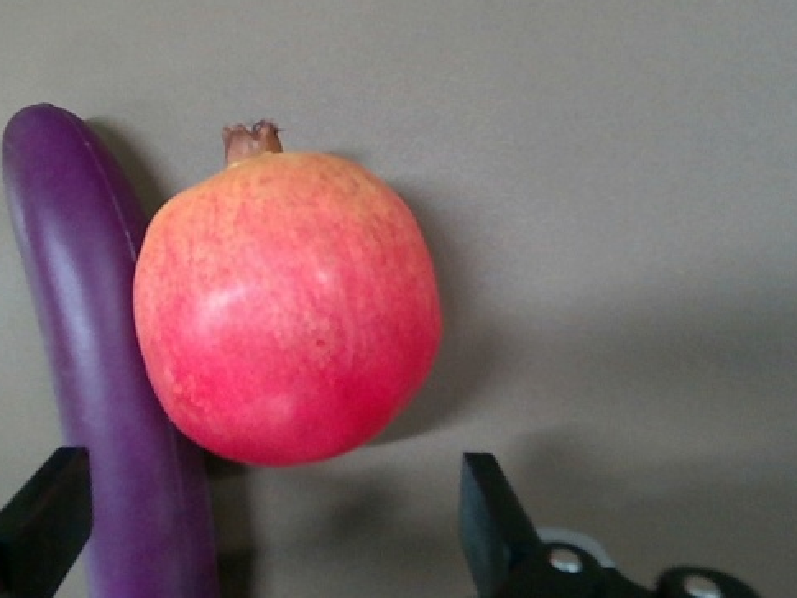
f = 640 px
What advance is still needed to bring the fingertips level with the purple eggplant located at column 105, row 365?
Answer: 1.8 cm.
Does the purple eggplant located at column 105, row 365 lie on the left-hand or right-hand side of the gripper?
(A) right
(B) left
Answer: B
does the red pomegranate located at column 286, row 312 fall within 8.9 cm of gripper tips
(A) Yes
(B) No
Answer: A
